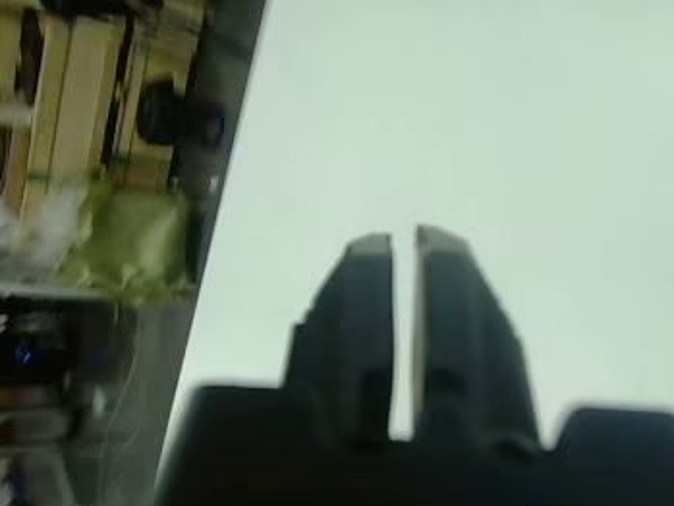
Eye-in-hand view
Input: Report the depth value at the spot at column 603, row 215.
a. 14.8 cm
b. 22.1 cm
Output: b
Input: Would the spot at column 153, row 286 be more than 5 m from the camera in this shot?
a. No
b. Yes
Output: a
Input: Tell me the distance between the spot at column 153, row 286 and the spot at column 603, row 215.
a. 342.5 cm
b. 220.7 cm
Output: b
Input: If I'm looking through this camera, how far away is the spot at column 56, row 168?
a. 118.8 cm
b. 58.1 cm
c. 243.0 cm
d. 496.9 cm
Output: c
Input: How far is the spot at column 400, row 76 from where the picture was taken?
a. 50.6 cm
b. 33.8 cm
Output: b
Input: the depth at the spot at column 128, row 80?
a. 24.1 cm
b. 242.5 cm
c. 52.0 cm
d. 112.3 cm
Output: b
